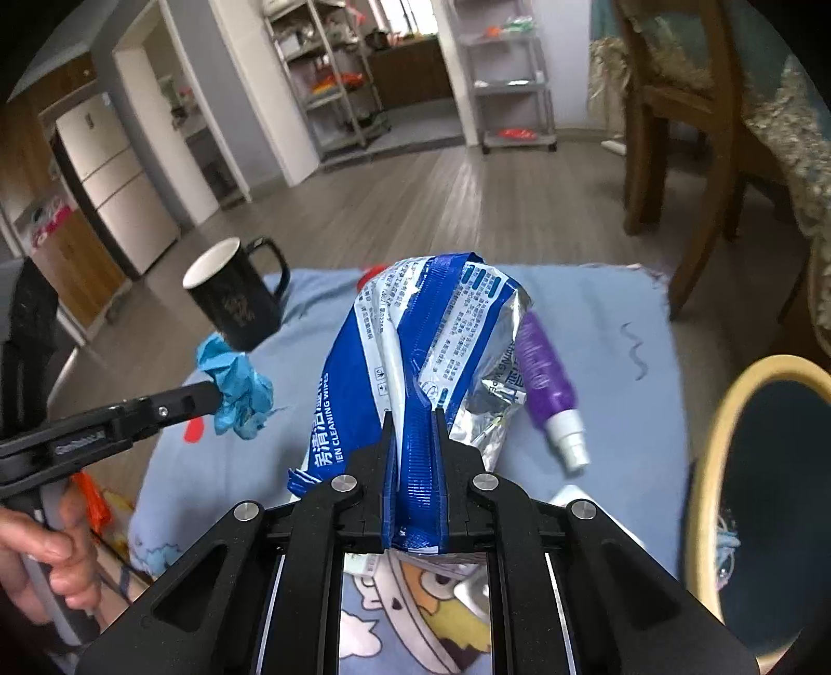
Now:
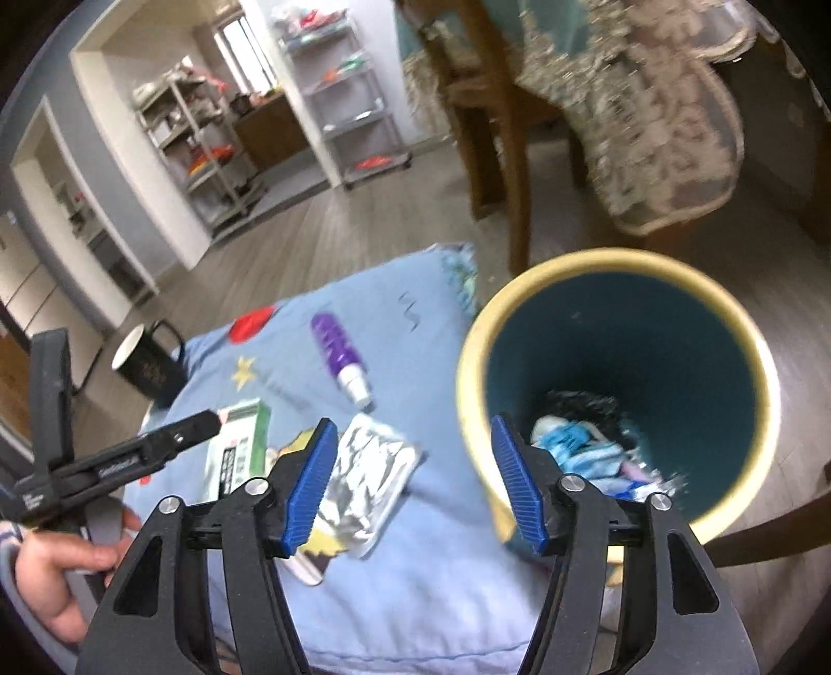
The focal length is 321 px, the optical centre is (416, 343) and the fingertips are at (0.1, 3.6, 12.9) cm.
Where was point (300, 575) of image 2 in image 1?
[423, 658]
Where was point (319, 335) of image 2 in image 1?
[523, 347]
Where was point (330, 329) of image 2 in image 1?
[539, 345]
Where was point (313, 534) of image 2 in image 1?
[455, 609]
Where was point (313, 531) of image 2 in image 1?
[457, 604]
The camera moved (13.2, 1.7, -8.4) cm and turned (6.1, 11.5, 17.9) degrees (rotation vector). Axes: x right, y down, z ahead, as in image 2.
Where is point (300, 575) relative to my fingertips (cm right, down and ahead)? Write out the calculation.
In image 1: (423, 658)
Lens distortion: too large to triangulate
Depth by eye ≈ 18.7 cm
Right of the camera ≈ -9.0 cm
Down from the camera ≈ 17.9 cm
Offset = (right, down, depth) − fingertips = (-9.0, 17.9, 18.7) − (0.1, 3.6, 12.9) = (-9.1, 14.3, 5.8) cm
Would closing now pinch that exact spot? no
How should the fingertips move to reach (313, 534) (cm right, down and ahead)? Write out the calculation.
In image 1: (455, 609)
Lens distortion: too large to triangulate
Depth by eye ≈ 20.6 cm
Right of the camera ≈ -8.0 cm
Down from the camera ≈ 14.8 cm
Offset = (right, down, depth) − fingertips = (-8.0, 14.8, 20.6) − (0.1, 3.6, 12.9) = (-8.1, 11.2, 7.7) cm
Would closing now pinch that exact spot? no
